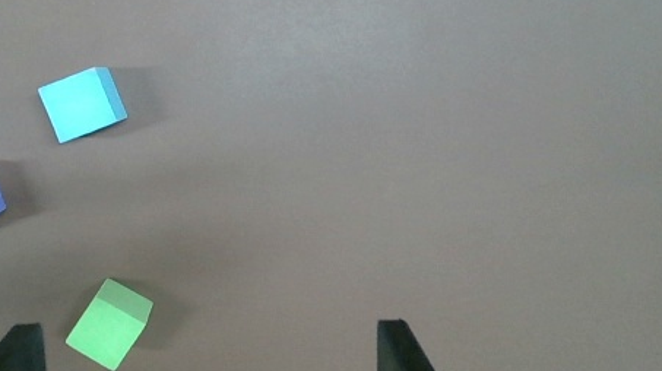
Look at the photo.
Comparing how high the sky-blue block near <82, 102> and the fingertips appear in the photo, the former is higher.
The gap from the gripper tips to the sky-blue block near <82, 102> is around 0.429 m.
